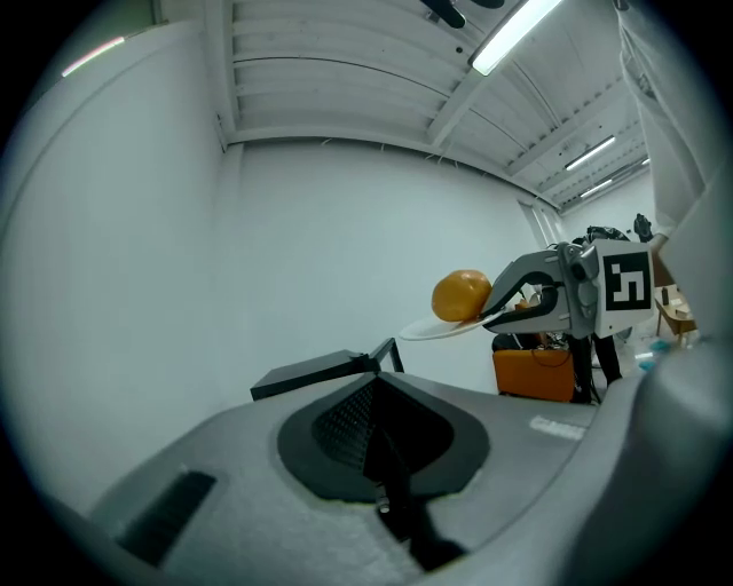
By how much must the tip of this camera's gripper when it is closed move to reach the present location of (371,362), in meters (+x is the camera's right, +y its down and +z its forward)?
(0.002, 0.159, 0.386)

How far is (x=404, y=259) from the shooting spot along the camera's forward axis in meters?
1.125

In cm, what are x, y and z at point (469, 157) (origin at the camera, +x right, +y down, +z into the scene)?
(120.9, -161.4, 159.6)

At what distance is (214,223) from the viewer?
2.576ft

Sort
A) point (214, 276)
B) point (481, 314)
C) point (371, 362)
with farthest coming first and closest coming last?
point (214, 276)
point (371, 362)
point (481, 314)

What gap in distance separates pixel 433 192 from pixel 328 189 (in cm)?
93.8

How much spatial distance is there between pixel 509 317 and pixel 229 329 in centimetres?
102.9

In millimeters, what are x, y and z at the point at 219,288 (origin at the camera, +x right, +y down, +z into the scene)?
(-777, -13, 742)

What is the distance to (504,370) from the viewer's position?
1.141 m

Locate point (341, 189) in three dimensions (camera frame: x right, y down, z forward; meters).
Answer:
(-0.184, -0.714, 1.100)

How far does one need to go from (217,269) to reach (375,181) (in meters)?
1.223

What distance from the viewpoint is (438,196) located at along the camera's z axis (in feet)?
4.568

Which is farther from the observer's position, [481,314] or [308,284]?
[308,284]

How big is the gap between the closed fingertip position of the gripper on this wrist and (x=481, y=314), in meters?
0.149

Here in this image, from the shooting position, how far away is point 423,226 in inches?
49.07

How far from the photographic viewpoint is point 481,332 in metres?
1.245

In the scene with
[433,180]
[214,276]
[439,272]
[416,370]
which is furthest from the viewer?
[433,180]

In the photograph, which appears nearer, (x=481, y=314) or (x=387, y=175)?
(x=481, y=314)

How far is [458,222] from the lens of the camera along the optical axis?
1.397 metres

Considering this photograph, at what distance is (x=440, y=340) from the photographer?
43.14 inches

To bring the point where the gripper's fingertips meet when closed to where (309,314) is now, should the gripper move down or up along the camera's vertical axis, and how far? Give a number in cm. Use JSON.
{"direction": "down", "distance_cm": 6.6}

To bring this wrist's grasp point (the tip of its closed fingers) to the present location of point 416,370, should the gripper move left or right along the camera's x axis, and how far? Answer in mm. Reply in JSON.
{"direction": "right", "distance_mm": 291}

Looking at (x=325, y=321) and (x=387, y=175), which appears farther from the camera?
(x=387, y=175)

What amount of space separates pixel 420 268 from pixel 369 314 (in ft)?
1.608

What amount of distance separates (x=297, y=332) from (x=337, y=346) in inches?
8.62

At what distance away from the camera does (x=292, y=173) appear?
1017mm

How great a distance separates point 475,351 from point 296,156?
6.692 ft
